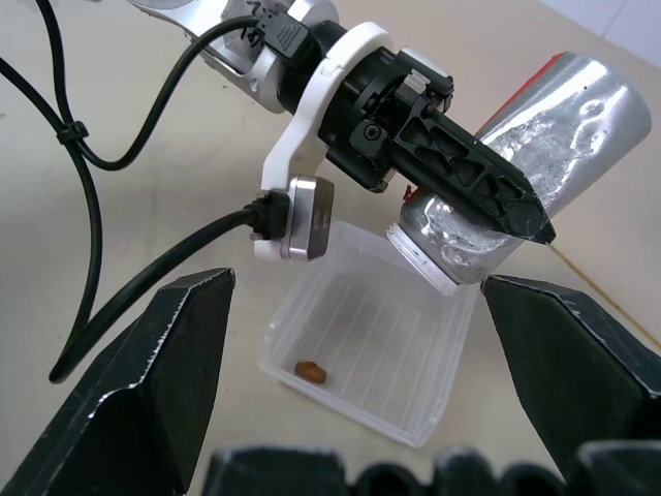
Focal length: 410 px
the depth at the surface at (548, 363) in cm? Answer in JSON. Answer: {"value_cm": 7.7}
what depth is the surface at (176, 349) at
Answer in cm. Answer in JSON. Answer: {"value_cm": 6.7}
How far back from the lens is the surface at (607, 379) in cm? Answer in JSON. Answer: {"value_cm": 6.3}
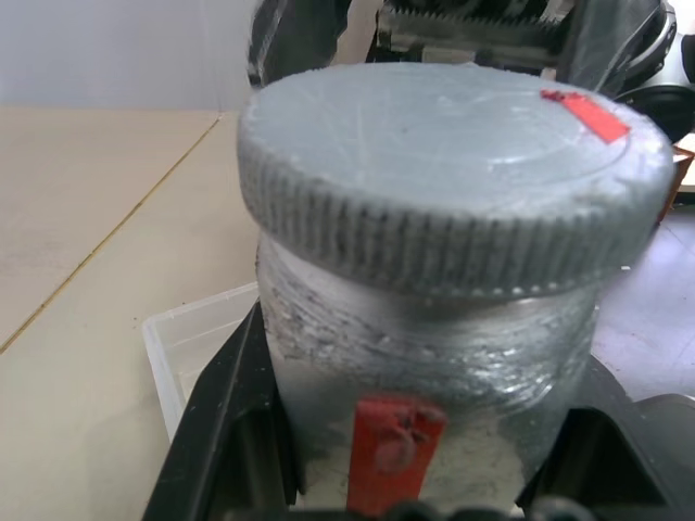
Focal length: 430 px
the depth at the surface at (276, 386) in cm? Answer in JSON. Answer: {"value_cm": 6.3}
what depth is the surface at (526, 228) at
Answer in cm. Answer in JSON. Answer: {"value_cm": 4.7}
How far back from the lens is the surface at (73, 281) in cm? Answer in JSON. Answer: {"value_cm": 33.4}
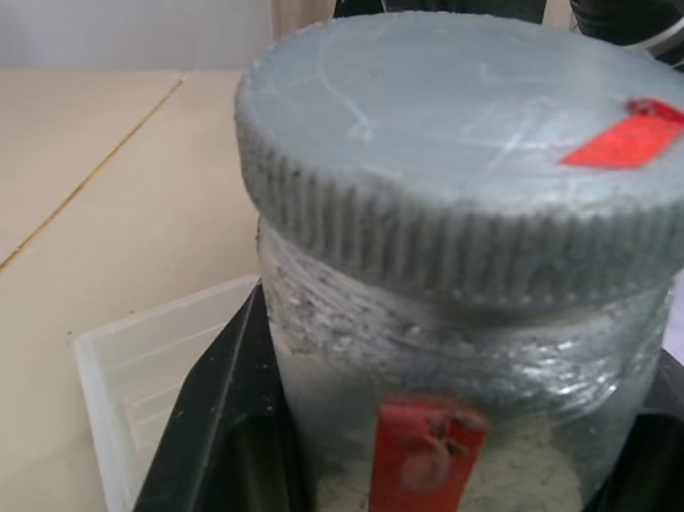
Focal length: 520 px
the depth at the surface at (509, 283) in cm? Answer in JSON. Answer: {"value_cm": 4.9}
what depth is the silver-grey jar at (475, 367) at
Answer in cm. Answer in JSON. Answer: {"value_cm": 5.2}
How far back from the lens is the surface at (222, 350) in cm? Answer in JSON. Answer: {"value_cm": 7.1}
